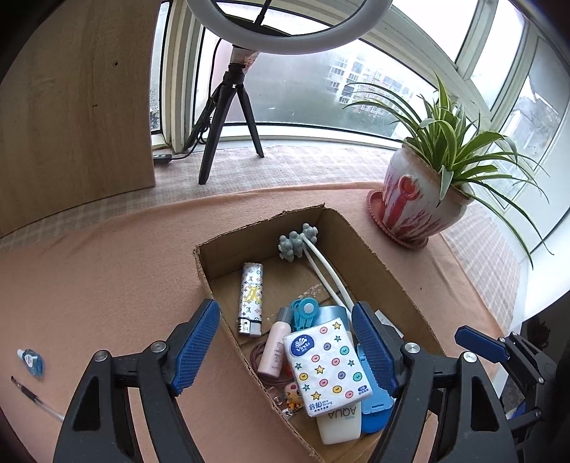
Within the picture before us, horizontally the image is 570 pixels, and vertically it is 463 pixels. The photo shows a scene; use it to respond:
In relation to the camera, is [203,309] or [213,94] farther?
[213,94]

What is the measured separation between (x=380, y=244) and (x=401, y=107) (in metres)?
0.223

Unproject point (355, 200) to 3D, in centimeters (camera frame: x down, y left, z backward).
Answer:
(-7.9, -12.9, -39.1)

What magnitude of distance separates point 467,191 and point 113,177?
546 millimetres

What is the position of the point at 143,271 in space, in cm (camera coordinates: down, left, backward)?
(3.3, 16.4, -21.2)

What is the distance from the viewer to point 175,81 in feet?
0.819

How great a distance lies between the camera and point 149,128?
233 mm

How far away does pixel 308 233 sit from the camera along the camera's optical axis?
0.234 meters

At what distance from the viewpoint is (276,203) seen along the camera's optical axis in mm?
329

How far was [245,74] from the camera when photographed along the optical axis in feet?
1.134

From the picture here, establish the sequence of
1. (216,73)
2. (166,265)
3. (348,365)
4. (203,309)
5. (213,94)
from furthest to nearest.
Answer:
(216,73), (213,94), (166,265), (348,365), (203,309)

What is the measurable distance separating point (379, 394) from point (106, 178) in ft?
1.462

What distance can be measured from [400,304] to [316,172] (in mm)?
307

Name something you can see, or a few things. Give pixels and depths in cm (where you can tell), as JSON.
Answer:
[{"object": "wooden board", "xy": [75, 107]}, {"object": "tripod", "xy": [220, 118], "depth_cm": 27.6}, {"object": "tissue pack", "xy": [326, 360], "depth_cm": 15.1}, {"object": "cardboard box", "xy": [369, 265], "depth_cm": 23.5}, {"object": "patterned lighter", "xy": [250, 299], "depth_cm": 21.0}, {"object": "potted spider plant", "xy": [422, 199], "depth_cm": 26.3}]

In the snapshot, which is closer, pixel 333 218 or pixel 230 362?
pixel 230 362

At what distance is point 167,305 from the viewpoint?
20.0cm

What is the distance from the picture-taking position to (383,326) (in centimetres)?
8.7

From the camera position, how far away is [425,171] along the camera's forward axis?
0.806 feet
